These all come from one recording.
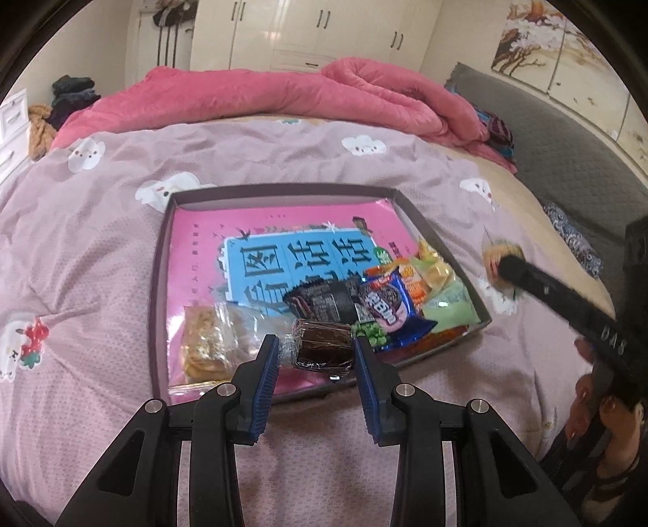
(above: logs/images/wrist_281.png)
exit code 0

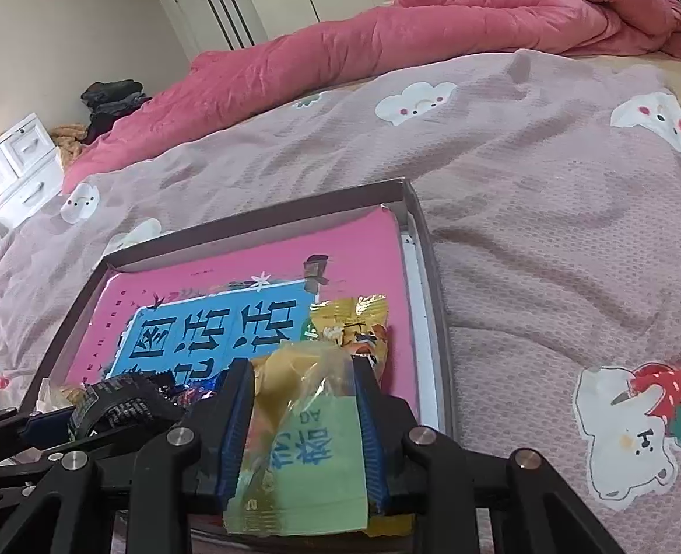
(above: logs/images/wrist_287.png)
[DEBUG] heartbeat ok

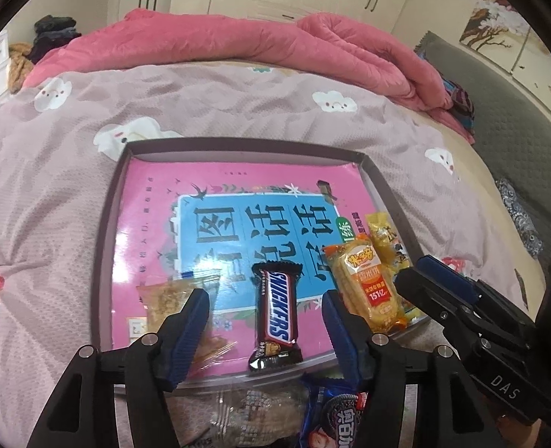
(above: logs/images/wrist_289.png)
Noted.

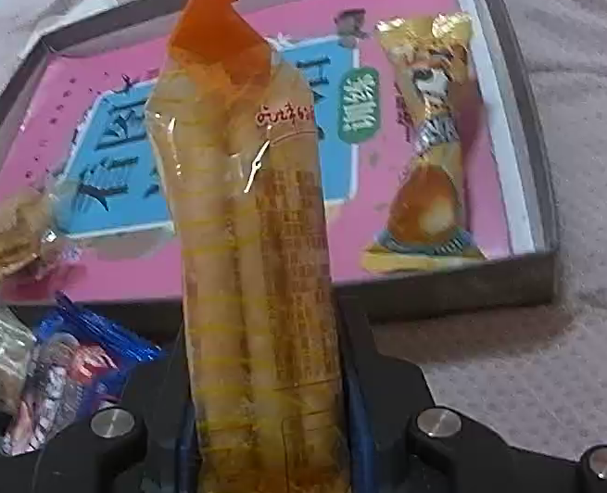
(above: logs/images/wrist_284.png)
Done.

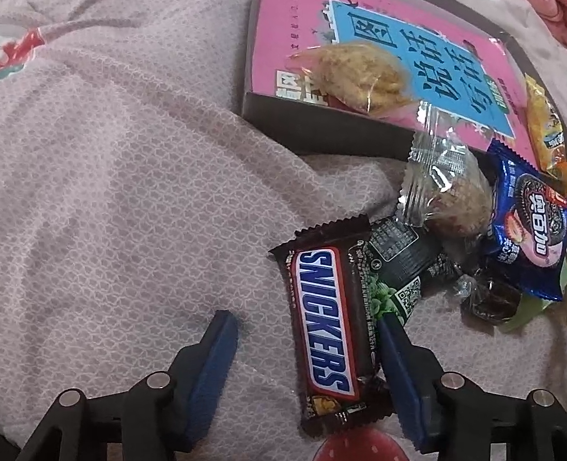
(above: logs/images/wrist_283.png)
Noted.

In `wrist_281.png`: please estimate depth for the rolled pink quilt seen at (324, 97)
22.9 inches
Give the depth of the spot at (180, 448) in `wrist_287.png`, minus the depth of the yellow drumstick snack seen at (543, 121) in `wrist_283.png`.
-5.4 inches
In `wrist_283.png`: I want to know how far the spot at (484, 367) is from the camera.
5.3 inches
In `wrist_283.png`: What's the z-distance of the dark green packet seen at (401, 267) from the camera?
4.9 inches
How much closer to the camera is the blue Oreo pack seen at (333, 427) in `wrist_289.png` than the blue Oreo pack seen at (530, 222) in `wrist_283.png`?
1.1 inches
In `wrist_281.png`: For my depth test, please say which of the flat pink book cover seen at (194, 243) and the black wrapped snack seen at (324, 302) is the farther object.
The flat pink book cover
